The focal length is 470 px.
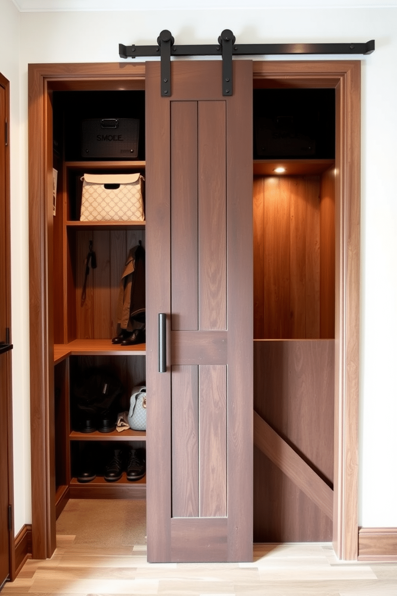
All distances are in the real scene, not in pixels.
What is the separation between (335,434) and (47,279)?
1.53 meters

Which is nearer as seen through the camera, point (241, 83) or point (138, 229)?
point (241, 83)

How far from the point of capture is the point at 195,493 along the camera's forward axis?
6.94 feet

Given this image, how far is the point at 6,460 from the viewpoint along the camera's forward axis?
6.48ft

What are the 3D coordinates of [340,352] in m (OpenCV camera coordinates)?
(0.66, 0.25, 2.17)

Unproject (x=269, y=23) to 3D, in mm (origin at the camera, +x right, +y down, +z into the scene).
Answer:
(321, -1234, 2111)

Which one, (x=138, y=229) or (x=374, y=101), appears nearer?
(x=374, y=101)

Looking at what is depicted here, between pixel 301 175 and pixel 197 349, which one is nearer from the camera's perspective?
pixel 197 349

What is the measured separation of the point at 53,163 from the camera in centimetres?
278

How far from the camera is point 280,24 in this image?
212cm

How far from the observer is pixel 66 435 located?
276cm

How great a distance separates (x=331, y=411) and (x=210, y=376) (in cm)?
65

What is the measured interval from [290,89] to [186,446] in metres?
2.24

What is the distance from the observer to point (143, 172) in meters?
2.98

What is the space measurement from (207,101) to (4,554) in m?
2.11

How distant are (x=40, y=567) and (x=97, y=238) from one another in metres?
1.89

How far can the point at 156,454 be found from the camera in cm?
211

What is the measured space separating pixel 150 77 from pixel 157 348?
119 cm

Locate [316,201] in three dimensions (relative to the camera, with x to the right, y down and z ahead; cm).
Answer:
(85, -69, 339)

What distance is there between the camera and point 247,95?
2.06 metres

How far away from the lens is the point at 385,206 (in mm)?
2148
